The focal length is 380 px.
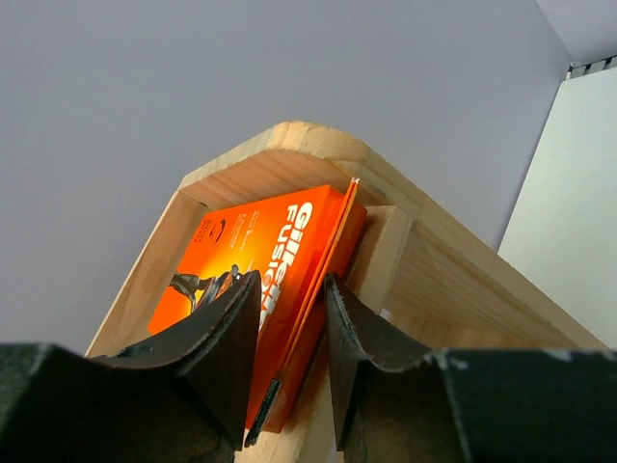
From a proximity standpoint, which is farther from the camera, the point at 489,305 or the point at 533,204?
the point at 533,204

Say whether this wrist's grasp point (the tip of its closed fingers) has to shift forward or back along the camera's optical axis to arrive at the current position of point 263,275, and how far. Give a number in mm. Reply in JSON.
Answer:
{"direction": "forward", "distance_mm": 22}

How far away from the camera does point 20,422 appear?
0.098 feet

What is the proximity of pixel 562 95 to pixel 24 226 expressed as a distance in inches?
31.46

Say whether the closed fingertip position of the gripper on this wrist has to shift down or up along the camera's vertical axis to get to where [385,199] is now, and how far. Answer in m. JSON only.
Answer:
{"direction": "up", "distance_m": 0.033}

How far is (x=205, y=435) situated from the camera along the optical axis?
71mm

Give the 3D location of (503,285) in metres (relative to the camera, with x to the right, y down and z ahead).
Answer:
(0.108, 0.027, 0.206)

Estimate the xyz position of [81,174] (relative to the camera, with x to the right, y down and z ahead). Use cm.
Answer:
(-20.3, -5.6, 33.8)

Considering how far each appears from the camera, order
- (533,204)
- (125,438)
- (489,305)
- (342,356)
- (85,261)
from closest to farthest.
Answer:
(125,438) < (342,356) < (489,305) < (85,261) < (533,204)

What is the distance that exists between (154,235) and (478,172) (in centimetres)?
48.7

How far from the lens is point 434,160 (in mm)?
533

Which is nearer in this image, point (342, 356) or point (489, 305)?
point (342, 356)

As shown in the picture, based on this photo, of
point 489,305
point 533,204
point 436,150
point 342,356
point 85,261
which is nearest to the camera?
point 342,356

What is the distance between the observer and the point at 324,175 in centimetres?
16.4

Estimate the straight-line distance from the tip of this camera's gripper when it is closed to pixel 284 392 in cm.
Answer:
4.2

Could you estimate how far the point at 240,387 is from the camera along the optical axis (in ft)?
0.327

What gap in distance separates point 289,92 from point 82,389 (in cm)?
42.2

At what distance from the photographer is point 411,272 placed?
248 mm

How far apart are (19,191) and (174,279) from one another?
0.175m

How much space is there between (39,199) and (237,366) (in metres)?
0.323

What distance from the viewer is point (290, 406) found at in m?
0.146

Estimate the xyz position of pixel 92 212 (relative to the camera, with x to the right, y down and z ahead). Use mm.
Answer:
(-196, -21, 344)

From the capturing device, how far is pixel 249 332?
0.114m

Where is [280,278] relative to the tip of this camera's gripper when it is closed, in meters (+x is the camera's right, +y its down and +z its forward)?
(-0.006, 0.001, 0.010)

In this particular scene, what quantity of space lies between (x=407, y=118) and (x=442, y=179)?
0.348ft

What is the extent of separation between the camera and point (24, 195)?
0.322 metres

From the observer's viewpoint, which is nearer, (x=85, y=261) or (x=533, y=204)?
(x=85, y=261)
